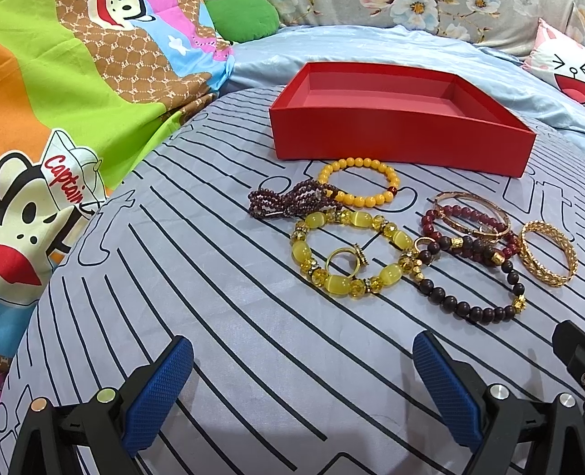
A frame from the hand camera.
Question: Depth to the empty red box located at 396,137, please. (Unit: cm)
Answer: Approx. 20.6 cm.

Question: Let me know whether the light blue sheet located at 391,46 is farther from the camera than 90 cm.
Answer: No.

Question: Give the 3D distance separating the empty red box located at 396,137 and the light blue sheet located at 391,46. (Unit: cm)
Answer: Approx. 63.0 cm.

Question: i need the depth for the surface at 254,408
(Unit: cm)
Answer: Approx. 10.5 cm.

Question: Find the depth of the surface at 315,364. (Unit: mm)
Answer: Approx. 118 mm.

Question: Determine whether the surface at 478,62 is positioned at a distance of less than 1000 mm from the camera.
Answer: Yes.

